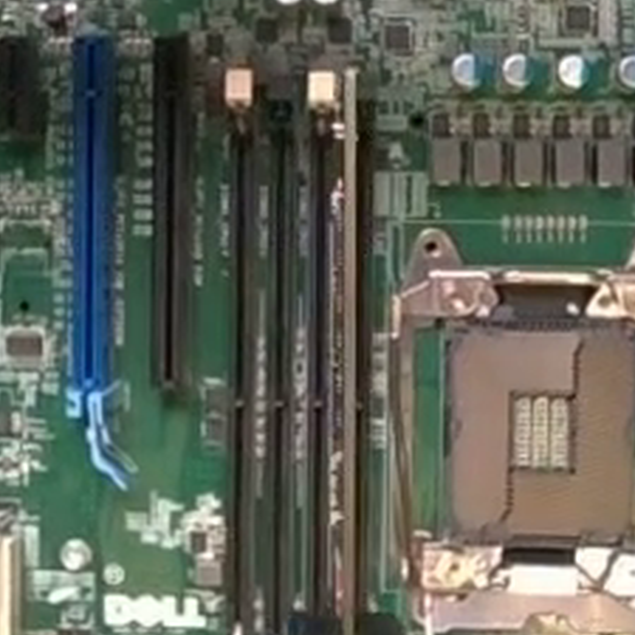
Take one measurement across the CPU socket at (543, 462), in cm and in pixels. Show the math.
True span ≈ 8.3 cm
Endpoints: (543, 272), (543, 596)
Apparent span = 596 − 272 = 324 px
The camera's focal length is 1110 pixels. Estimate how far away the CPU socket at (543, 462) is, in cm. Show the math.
Depth = focal length × true span ÷ apparent span = 1110 × 8.3 ÷ 324 = 28.4 cm
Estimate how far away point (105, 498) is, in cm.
29.6
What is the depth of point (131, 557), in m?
0.30
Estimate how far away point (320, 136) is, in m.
0.29
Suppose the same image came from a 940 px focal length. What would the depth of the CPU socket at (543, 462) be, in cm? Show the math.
Depth = focal length × true span ÷ apparent span = 940 × 8.3 ÷ 324 = 24.1 cm
